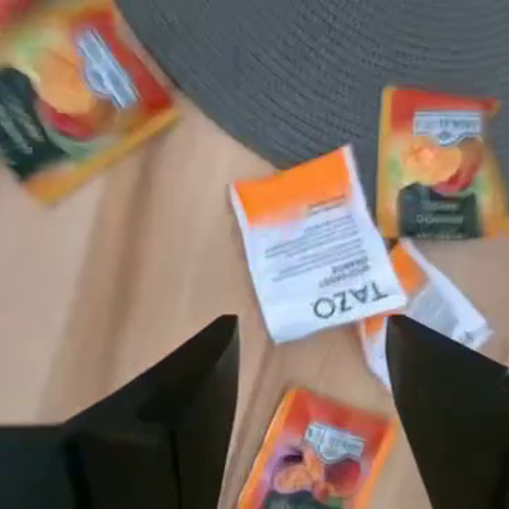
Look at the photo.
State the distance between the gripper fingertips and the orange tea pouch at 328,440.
14.4cm
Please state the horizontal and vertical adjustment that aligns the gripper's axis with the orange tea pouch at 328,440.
1.7cm to the right / 11.1cm down
